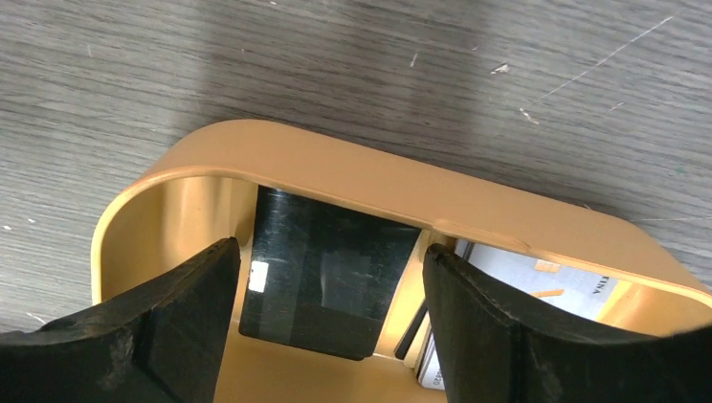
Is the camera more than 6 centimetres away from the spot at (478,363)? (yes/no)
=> Yes
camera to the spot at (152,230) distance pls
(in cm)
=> 13.6 centimetres
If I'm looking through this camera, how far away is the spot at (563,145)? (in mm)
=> 135 millimetres
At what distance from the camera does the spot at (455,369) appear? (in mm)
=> 113 millimetres
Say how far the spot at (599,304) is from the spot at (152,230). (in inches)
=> 6.3 inches
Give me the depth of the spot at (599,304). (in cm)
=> 15.2 centimetres
